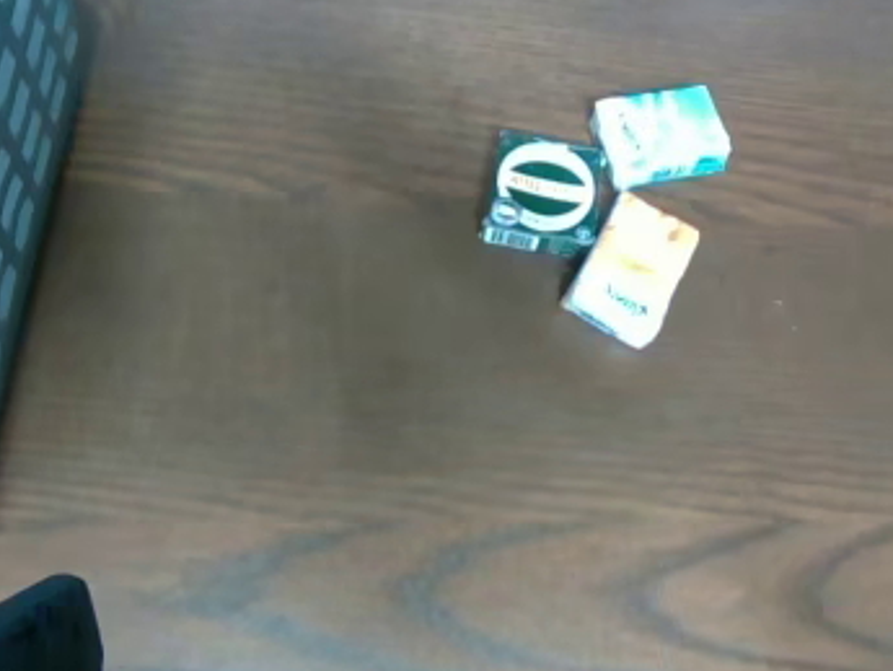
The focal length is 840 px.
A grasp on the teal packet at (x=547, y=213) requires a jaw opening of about 6 cm.
